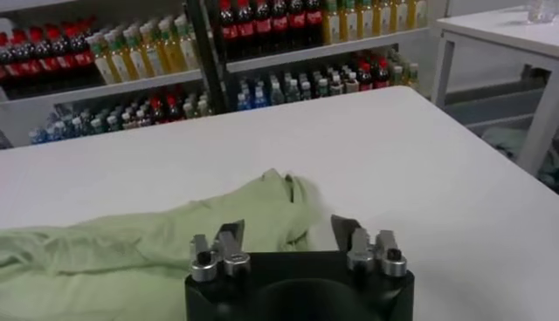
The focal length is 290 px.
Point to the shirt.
(167, 240)
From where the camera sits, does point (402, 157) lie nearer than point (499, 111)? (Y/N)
Y
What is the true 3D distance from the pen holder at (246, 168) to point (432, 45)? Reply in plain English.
I don't see any pen holder in this image.
